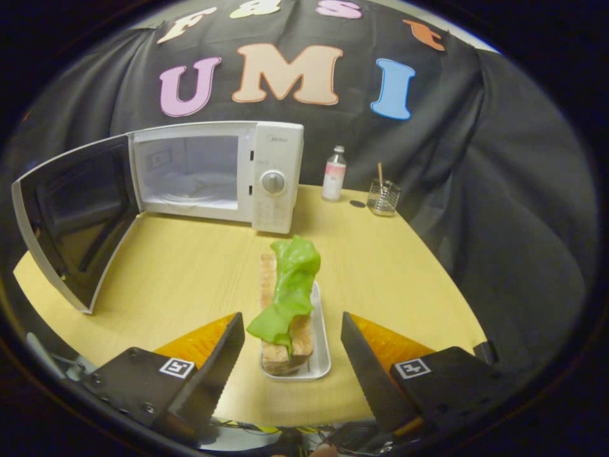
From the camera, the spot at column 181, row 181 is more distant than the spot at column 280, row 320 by 31 cm.
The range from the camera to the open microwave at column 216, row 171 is 47 cm.
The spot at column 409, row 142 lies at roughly 64 cm from the camera.
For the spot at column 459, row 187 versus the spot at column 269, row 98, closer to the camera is the spot at column 269, row 98.
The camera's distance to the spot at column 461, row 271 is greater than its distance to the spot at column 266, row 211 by 28 cm.
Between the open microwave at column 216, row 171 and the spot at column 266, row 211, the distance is 21 cm.
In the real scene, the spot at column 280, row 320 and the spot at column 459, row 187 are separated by 92 cm, point to point.
